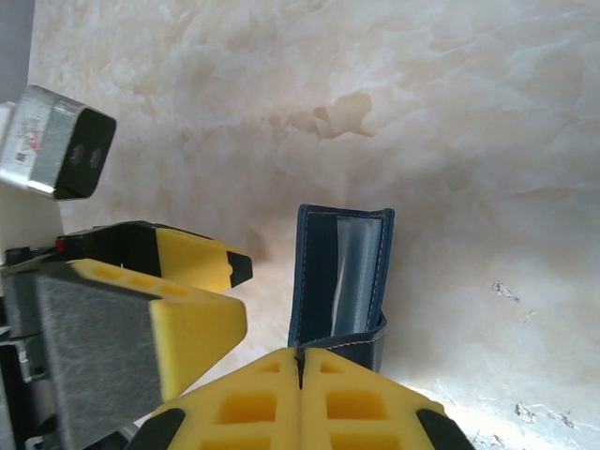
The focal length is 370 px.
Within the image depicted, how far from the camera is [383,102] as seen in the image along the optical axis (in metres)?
0.207

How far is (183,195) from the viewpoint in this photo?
306mm

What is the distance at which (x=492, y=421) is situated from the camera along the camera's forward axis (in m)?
0.171

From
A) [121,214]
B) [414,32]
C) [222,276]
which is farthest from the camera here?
[121,214]

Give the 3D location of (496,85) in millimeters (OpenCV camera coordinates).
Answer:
(94, -68, 174)

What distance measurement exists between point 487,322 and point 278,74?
0.197 metres

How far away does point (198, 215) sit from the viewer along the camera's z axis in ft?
0.965

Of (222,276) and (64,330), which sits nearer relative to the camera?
(64,330)

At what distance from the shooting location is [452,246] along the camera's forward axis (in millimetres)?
184

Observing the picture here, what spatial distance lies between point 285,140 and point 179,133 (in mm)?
115

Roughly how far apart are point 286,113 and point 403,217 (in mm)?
107

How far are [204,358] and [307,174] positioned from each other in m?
0.138

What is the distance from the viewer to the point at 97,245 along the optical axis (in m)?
0.190

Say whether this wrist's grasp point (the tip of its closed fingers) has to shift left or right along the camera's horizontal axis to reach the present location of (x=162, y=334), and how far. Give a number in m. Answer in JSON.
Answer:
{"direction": "left", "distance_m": 0.044}

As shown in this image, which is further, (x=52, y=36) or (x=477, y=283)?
(x=52, y=36)

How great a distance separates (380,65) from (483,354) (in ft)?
0.533

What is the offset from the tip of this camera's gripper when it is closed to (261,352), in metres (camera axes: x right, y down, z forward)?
(-0.027, 0.049, 0.159)

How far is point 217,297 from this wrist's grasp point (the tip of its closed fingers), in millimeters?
55

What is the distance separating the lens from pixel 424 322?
0.625 feet

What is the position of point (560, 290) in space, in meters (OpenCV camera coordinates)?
(0.112, 0.026, 0.158)

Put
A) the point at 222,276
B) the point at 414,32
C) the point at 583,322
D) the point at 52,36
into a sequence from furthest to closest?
1. the point at 52,36
2. the point at 222,276
3. the point at 414,32
4. the point at 583,322

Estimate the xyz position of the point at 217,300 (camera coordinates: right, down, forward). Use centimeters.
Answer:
(-3.0, 2.6, 13.5)

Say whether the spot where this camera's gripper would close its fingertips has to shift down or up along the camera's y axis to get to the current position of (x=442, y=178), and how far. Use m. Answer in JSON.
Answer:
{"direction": "up", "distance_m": 0.061}

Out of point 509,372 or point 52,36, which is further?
point 52,36

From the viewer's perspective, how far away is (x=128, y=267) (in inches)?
8.92

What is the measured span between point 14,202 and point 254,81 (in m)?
0.169

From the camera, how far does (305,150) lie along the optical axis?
237 mm
